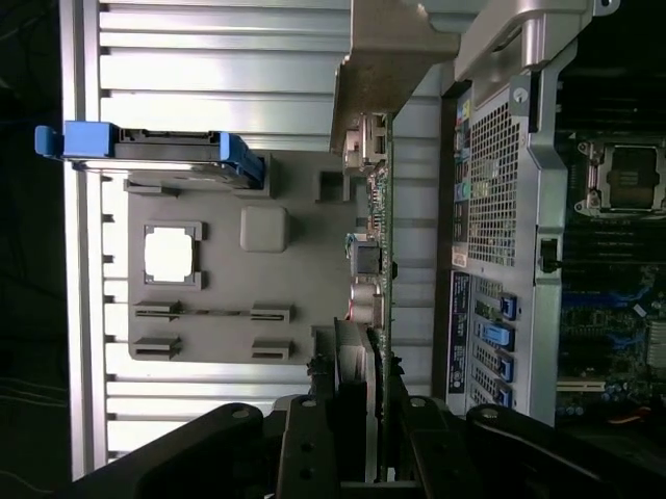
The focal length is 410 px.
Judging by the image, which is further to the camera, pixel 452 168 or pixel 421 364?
pixel 421 364

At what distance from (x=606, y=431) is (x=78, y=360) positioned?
512mm

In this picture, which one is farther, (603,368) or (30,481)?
(30,481)

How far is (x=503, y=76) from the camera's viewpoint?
0.303 m

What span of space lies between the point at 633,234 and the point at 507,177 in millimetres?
204

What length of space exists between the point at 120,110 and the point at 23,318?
1.218m

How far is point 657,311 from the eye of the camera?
0.392m

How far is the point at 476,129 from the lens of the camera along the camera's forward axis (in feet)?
1.085

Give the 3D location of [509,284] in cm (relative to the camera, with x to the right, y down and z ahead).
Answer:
(11.7, 2.0, 26.9)

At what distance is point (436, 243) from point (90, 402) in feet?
1.254

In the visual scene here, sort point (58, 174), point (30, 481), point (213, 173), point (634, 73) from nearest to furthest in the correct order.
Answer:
point (213, 173) → point (634, 73) → point (58, 174) → point (30, 481)

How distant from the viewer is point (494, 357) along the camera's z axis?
1.072 ft

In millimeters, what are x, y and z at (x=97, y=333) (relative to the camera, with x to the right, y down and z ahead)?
(-234, 78, 405)

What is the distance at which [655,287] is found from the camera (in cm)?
39.0

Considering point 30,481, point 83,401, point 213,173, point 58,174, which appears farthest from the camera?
point 30,481

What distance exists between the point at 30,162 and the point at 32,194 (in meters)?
0.099

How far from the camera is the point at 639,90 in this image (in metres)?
0.375

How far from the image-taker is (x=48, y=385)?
1290 millimetres

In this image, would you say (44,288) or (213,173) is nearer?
(213,173)

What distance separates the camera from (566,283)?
1.269 ft

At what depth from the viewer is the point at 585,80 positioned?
0.373 m

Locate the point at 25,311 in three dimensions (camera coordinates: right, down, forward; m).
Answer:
(-0.963, 0.178, 1.273)

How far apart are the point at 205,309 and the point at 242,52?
0.817ft
